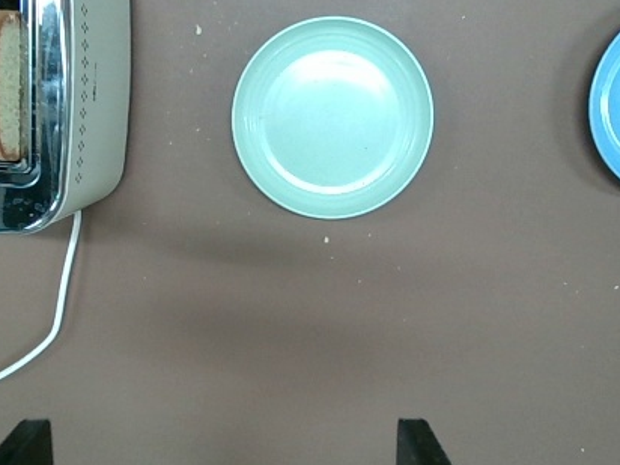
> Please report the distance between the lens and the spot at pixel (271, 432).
0.677 meters.
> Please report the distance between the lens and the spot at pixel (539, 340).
0.659 meters.
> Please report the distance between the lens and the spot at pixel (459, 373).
0.666 meters.
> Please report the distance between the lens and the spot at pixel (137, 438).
0.675 meters.
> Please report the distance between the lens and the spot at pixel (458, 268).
0.639 meters.
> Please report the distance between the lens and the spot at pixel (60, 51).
0.405 meters.
